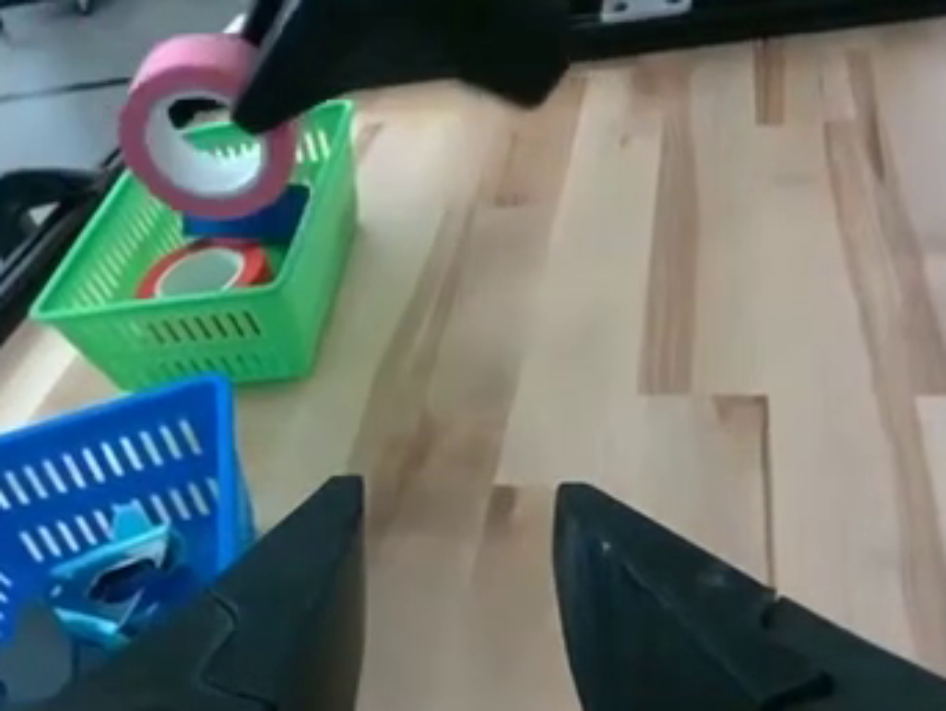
- If a curtain were drawn across the photo starting from the right edge, would the red tape roll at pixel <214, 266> be hidden before the centre is?
- no
- Imagine arms parked at each side of the frame. Which arm, left or right, would need to stretch less to reach the red tape roll?
- left
- Moving sideways, through which edge could the blue basket at pixel <12, 496> leave the frame after the shorter trip: left or right?
- left
- Where would you grab the blue basket at pixel <12, 496>, its right or left side, to pull it out toward the nearest side edge of the image?
- left
